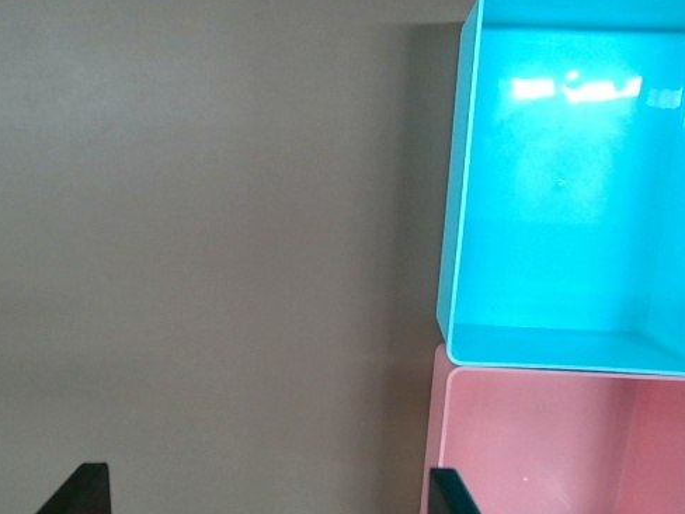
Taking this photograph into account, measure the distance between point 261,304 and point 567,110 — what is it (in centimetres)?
35.9

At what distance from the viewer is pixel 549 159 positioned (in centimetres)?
55.2

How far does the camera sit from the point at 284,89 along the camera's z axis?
532mm

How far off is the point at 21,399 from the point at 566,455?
0.606 m

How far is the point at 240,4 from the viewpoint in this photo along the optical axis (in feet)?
1.701

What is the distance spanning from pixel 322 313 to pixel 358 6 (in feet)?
0.989

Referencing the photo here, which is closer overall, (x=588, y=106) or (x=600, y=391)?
(x=588, y=106)

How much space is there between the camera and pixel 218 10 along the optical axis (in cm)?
51.8

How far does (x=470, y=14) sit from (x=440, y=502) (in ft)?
1.476

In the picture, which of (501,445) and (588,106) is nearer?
(588,106)

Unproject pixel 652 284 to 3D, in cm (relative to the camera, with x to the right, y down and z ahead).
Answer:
(31.6, 2.9, 57.3)

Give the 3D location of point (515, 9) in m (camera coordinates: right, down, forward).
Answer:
(0.151, -0.217, 0.493)

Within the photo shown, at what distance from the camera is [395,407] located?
1.924 feet

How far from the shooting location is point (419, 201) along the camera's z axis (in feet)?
1.811

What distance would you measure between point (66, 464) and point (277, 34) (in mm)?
517

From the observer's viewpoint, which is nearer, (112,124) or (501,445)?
(112,124)

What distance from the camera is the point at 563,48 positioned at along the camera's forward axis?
1.757 ft

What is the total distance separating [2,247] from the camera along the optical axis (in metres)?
0.547

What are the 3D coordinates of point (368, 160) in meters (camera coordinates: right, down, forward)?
(0.025, -0.095, 0.544)

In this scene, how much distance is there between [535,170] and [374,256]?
0.180 meters

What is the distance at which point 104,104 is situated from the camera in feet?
1.733
